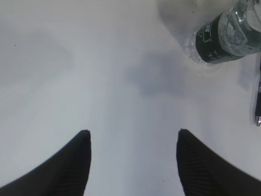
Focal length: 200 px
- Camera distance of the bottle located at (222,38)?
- Approximately 22 centimetres.
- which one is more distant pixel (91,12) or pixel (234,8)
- Pixel (91,12).
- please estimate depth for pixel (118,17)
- Approximately 28 centimetres.
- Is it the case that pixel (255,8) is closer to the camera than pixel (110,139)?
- Yes.
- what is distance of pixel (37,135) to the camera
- Approximately 26 centimetres.
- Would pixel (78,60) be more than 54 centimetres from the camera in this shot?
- No.
